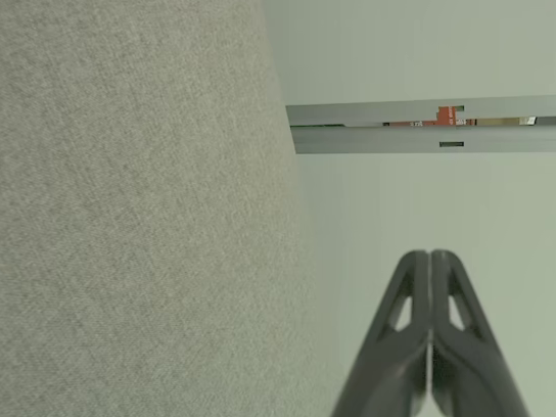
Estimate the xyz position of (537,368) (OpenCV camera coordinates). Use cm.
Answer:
(48.9, 30.7, 85.7)

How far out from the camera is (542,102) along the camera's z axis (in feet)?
1.983

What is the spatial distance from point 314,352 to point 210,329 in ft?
0.581

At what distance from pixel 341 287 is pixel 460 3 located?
1.657ft

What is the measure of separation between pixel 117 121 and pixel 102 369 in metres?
0.099

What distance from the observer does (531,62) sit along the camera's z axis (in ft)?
1.910

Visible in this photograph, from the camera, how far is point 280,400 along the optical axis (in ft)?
1.175

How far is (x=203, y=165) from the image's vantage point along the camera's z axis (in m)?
0.283

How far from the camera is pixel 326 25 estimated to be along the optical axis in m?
0.654

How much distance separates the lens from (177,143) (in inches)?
10.29

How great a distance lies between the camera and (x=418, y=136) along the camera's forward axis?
697 mm

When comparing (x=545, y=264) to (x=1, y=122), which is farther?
(x=545, y=264)

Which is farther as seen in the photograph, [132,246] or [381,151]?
[381,151]

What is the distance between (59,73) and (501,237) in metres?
0.688

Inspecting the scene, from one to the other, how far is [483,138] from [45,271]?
0.608 metres

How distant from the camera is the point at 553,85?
0.586m

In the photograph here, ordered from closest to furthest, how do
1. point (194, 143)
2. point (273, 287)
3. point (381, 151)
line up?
1. point (194, 143)
2. point (273, 287)
3. point (381, 151)

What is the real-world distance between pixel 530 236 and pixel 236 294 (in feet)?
1.915

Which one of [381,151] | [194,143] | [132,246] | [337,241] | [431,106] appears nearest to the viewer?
[132,246]

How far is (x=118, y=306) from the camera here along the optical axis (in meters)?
0.222

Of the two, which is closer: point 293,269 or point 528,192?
point 293,269

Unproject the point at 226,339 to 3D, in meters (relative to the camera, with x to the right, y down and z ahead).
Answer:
(-0.028, 0.074, 0.296)

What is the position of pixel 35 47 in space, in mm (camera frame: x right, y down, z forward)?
(-77, -53, 191)
